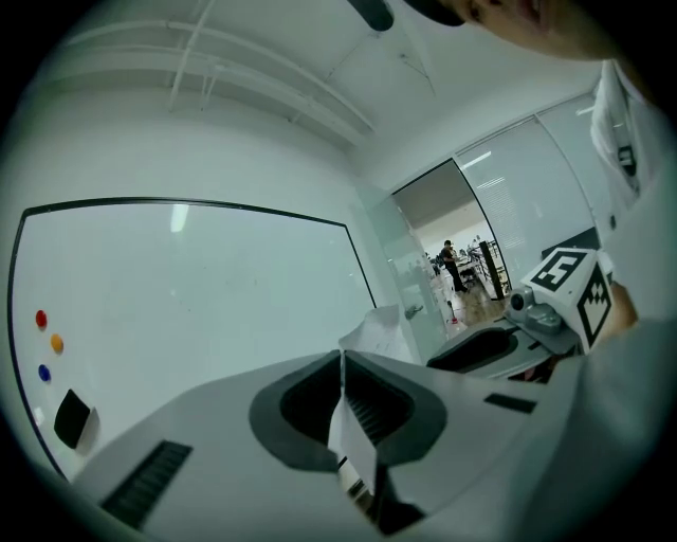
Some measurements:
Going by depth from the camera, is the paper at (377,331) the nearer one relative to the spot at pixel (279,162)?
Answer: Yes.
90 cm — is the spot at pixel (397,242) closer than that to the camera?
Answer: No.
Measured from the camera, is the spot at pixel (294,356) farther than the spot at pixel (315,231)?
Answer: No.
